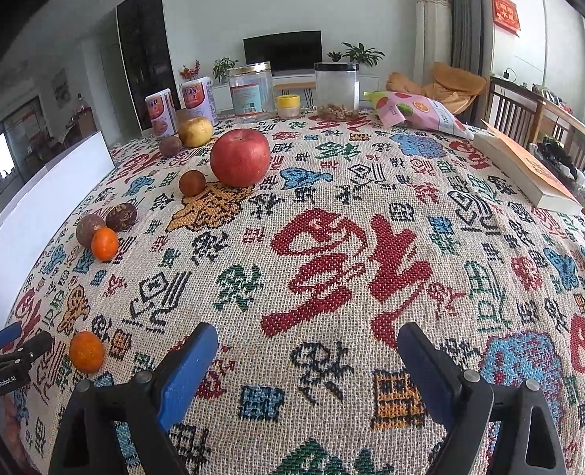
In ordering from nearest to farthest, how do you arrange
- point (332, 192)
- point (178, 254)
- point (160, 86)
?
1. point (178, 254)
2. point (332, 192)
3. point (160, 86)

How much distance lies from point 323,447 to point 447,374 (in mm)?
70

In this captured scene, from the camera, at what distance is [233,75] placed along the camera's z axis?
39.8 cm

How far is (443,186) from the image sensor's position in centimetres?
23.3

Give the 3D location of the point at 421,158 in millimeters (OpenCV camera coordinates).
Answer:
(167, -108, 280)

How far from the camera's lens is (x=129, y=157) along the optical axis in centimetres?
45.2

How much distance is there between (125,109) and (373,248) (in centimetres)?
481.3

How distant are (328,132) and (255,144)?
185 millimetres

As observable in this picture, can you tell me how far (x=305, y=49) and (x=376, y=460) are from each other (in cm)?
295.5

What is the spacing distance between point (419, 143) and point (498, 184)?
5.52 inches

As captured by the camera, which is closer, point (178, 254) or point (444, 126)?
point (178, 254)

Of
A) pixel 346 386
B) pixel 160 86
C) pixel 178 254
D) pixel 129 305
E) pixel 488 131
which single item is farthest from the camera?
pixel 160 86

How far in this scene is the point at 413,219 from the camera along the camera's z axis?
19.4 cm

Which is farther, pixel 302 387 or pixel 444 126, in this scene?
pixel 444 126

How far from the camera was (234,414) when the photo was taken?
0.099 meters

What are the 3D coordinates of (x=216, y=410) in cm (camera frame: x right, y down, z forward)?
(-4.2, 9.0, 10.1)

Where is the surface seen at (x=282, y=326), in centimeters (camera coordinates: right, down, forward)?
(-0.6, 5.2, 13.7)

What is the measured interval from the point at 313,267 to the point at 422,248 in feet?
0.284

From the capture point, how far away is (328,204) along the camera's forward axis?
212mm

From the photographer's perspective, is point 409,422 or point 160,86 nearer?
point 409,422

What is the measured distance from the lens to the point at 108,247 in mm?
190

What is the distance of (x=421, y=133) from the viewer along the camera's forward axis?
361mm

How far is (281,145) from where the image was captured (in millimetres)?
339
